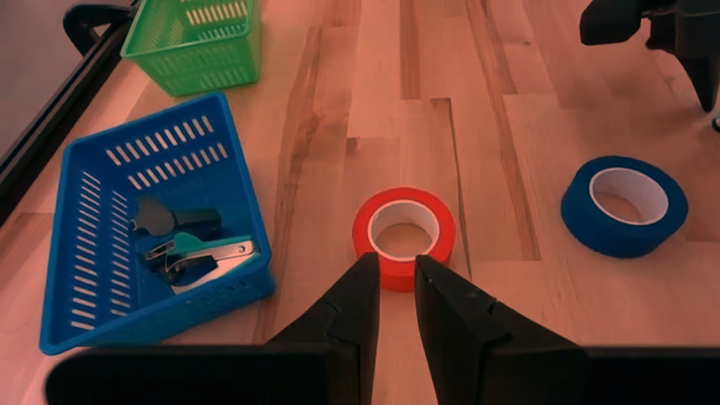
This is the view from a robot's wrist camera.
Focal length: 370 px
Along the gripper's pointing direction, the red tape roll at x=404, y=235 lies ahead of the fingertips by 126 millimetres.
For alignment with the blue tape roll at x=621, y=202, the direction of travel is right.
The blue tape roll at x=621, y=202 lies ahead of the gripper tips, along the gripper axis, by 130 millimetres.
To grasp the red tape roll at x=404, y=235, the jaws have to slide right.
